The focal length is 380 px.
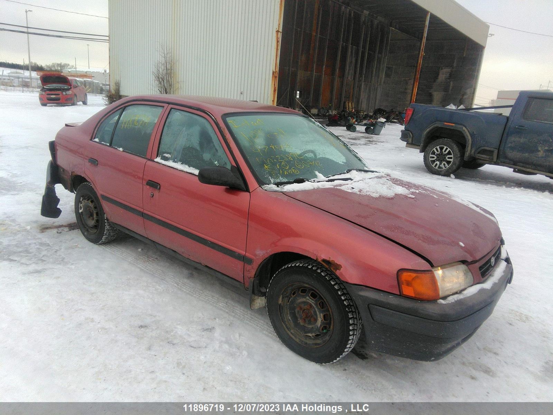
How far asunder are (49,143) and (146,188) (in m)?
1.94

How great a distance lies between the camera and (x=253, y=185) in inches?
104

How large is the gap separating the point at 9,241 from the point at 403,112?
24489 mm

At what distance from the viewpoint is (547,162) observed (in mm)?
7488

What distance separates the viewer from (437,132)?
8.76m

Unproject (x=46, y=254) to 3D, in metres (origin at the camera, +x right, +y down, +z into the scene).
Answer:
(-2.26, 0.46, 3.77)

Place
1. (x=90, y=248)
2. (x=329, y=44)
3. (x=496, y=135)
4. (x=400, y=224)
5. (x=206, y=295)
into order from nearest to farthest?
(x=400, y=224) → (x=206, y=295) → (x=90, y=248) → (x=496, y=135) → (x=329, y=44)

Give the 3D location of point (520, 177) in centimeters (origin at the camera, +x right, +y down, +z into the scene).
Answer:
(595, -73, 934)

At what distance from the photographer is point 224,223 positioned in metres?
2.75

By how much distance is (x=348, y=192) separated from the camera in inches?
107

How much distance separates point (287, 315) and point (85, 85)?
4587 centimetres

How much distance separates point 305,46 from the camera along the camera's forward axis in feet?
63.7

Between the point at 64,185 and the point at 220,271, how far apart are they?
2.59m

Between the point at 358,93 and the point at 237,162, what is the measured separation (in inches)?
910

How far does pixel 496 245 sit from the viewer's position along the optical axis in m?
2.72

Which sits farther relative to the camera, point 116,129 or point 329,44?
point 329,44

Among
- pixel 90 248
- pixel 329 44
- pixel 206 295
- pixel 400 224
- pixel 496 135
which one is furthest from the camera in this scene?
pixel 329 44

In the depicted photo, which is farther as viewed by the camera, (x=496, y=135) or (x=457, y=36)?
(x=457, y=36)

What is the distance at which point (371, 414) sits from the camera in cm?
217

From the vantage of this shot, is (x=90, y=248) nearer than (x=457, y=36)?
Yes

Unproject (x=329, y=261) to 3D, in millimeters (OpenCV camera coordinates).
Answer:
(310, 314, 2248)

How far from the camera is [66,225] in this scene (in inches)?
180

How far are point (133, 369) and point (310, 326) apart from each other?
3.68ft
